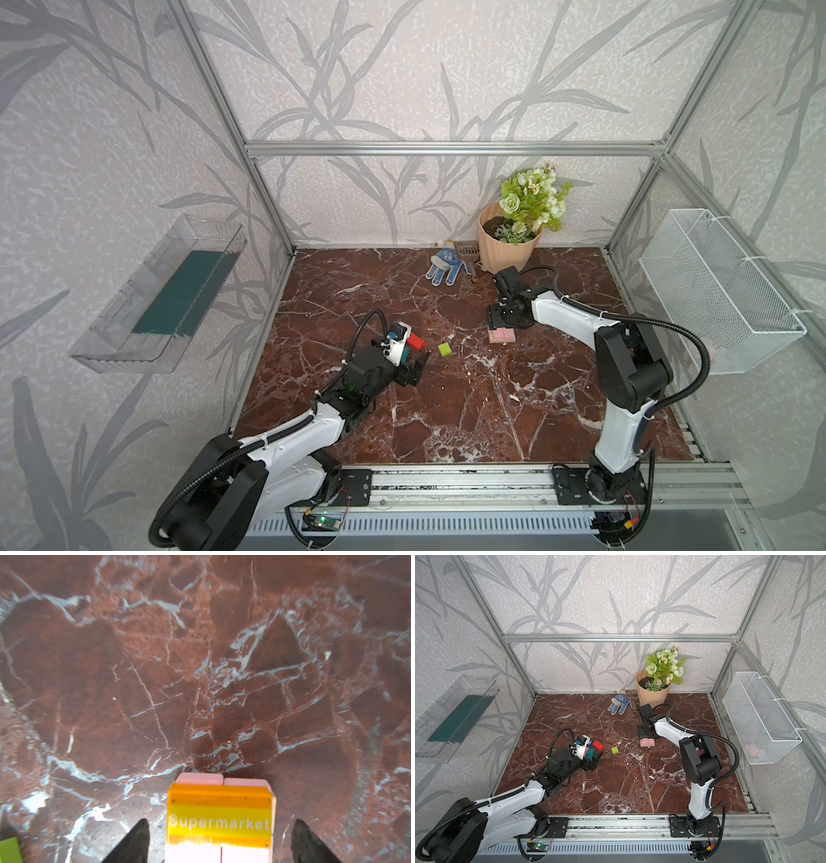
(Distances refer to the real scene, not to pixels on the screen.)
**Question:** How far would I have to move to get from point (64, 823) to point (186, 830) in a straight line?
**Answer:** Close to 11.7 centimeters.

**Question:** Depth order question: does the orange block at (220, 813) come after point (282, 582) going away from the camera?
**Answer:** No.

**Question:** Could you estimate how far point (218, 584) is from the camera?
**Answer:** 15.5 centimeters or so.

